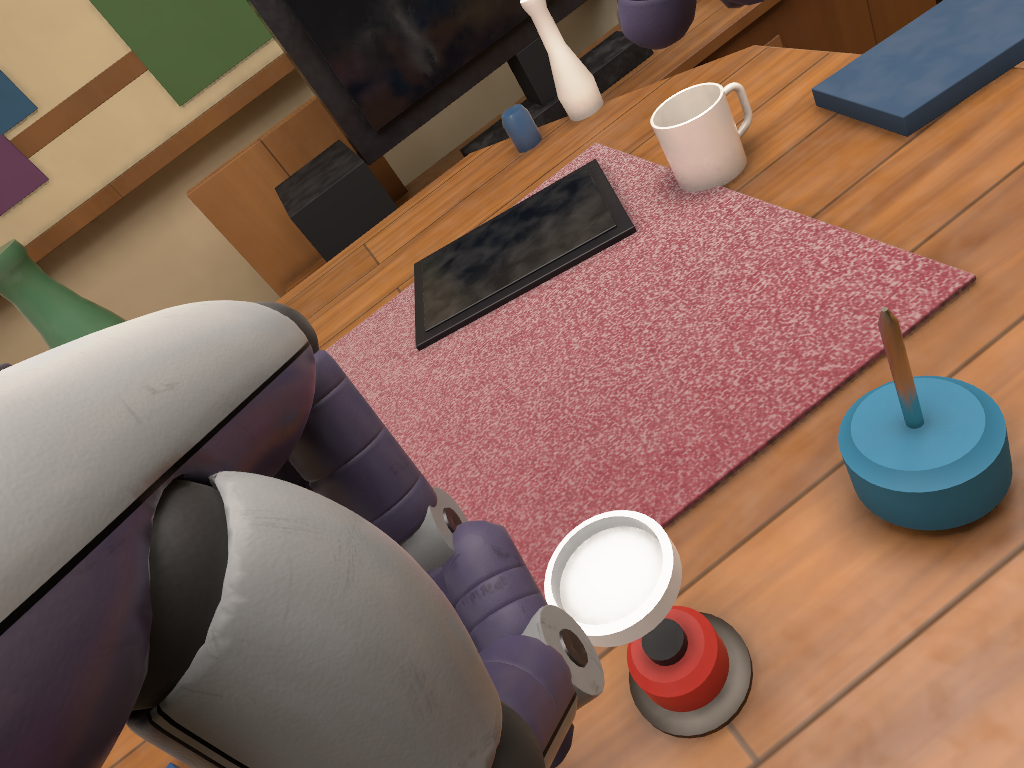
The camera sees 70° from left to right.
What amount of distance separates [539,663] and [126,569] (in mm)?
74

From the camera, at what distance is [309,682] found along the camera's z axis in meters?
0.08

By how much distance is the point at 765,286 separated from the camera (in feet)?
2.62

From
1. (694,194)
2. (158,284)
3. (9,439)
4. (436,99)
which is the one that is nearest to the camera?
(9,439)

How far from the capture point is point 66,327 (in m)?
1.21

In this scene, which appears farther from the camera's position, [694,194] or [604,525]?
[694,194]

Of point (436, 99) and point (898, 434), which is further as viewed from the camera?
point (436, 99)

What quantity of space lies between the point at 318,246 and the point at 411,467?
1.71 meters

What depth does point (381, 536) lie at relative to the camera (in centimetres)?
9.1

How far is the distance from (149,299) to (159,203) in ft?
1.08

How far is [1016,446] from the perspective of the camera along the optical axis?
550 mm

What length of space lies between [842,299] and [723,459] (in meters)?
0.21

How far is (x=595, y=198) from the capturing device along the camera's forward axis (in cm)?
110.3

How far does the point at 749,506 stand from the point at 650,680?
7.38 inches

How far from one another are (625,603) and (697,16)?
196.2 cm

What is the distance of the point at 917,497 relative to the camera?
50.5 cm

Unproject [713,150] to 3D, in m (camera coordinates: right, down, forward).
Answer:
(0.263, -0.305, 0.952)

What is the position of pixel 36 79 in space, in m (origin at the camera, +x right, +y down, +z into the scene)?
(-1.294, -0.828, 1.984)

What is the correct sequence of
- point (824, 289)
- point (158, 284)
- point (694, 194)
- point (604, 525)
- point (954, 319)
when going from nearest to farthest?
point (604, 525), point (954, 319), point (824, 289), point (694, 194), point (158, 284)

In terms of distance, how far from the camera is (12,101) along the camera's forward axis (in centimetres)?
197.9

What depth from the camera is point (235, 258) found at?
2.50 metres

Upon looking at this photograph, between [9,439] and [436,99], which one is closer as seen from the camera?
[9,439]

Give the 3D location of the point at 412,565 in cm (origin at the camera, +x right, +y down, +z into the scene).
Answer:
(-1.3, 2.3, 9.2)
